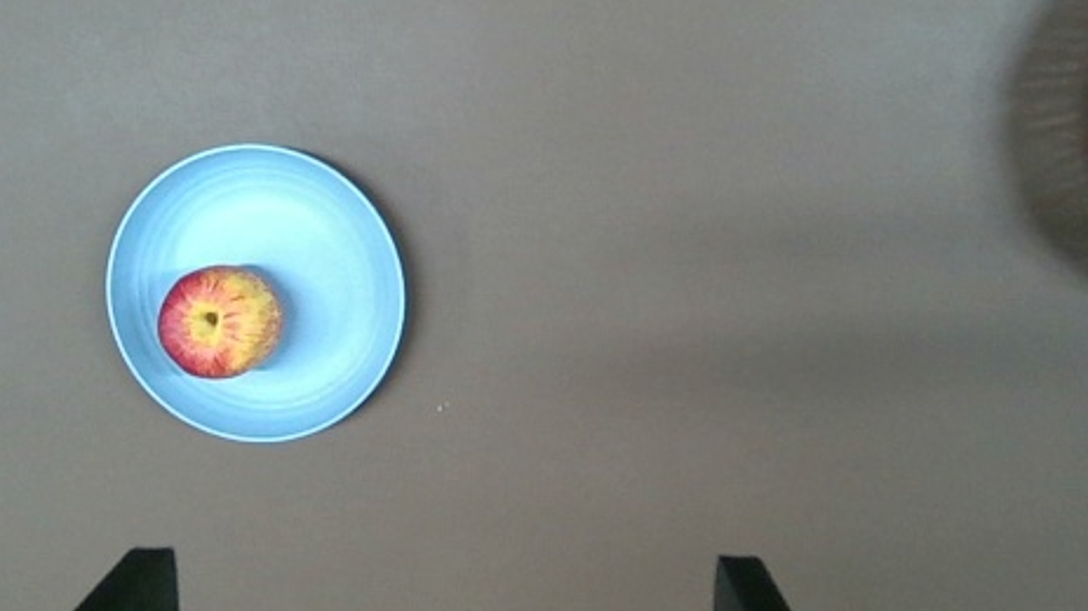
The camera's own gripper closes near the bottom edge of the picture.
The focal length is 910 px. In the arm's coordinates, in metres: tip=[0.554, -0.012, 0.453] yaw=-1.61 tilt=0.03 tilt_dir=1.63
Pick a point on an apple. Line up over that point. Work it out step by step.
Apple: at (219, 313)
Spot straight below the gripper: (509, 294)
Error right in the picture ≈ -0.178 m
Error up in the picture ≈ -0.002 m
Picture right, in the arm's axes = (cos(yaw), sin(yaw)) = (cos(-1.61), sin(-1.61)) = (-0.039, -0.999)
Picture up, in the arm's axes = (-sin(yaw), cos(yaw)) = (0.999, -0.039)
Move = error right * picture right + error up * picture up = -0.178 * (-0.039, -0.999) + (-0.002) * (0.999, -0.039) = (0.005, 0.178) m
New position = tip + move = (0.554, -0.012) + (0.005, 0.178) = (0.559, 0.166) m
Length of the move = sqrt(0.005^2 + 0.178^2) = 0.178 m
Lined up before moving (within 0.02 m)? 0.178 >= 0.02, so no
